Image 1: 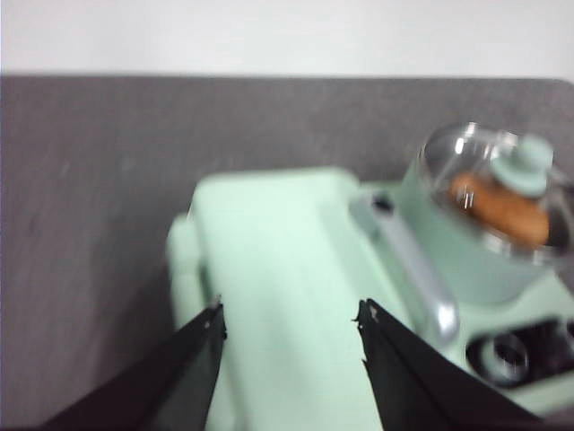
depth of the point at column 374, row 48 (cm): 71.0
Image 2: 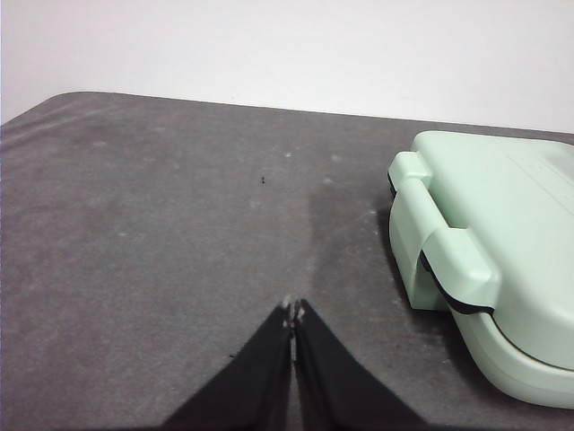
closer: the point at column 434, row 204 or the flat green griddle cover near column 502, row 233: flat green griddle cover near column 502, row 233
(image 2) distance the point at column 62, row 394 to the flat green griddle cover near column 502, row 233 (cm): 26.6
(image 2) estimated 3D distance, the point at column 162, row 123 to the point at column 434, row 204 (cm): 43.4
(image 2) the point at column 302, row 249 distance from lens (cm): 35.9
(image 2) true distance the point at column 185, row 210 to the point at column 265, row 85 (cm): 36.4
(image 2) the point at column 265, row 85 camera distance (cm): 68.4
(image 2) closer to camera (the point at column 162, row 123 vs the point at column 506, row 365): point at column 506, row 365
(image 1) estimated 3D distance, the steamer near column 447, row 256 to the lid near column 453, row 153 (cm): 11.4
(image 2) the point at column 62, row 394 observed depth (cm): 22.4
